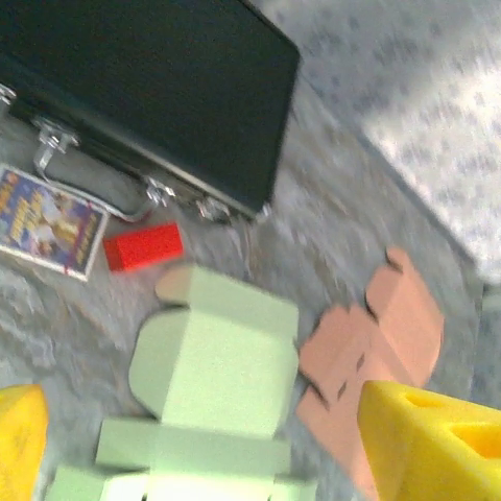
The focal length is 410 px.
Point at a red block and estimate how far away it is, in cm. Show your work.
Location: (143, 246)
Endpoints: (106, 256), (181, 240)
Size in the image = √((181 - 106)² + (256 - 240)²) = 77 px
Actual size ≈ 6.7 cm
Distance = focal length × actual size / size in the image = 410 × 6.7 / 77 = 35.7 cm
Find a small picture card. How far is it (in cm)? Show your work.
Location: (39, 221)
Endpoints: (27, 260), (54, 187)
Size in the image = √((54 - 27)² + (260 - 187)²) = 78 px
Actual size ≈ 6.0 cm
Distance = focal length × actual size / size in the image = 410 × 6.0 / 78 = 31.5 cm
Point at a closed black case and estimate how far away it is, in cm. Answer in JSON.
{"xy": [126, 95], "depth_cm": 30.5}
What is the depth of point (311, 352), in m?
0.481
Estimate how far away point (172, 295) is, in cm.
37.8
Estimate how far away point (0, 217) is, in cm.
29.1
